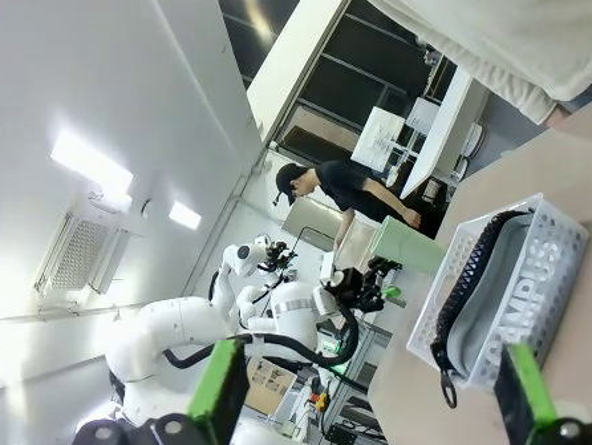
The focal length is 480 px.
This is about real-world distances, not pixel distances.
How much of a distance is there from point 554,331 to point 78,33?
298.5 cm

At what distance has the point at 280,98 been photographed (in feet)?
17.383

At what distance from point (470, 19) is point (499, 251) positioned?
33.1 centimetres

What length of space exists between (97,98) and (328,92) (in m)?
2.811

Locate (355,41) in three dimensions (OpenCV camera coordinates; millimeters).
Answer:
(630, -1985, 5045)

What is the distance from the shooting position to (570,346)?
443 mm

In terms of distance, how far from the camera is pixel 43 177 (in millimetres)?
2895

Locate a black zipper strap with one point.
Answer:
[449, 389]

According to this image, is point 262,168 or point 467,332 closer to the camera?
point 467,332

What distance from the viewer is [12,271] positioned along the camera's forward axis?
293.5 centimetres

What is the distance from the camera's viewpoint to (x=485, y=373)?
435 mm

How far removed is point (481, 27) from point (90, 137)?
3124 mm

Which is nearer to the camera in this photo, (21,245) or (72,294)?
(21,245)

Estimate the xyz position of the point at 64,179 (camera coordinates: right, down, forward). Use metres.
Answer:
(-1.615, -0.282, 3.104)

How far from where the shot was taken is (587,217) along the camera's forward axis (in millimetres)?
522

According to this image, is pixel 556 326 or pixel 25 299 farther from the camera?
pixel 25 299

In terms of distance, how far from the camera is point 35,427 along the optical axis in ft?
12.370

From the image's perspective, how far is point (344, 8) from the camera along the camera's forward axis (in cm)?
499.3
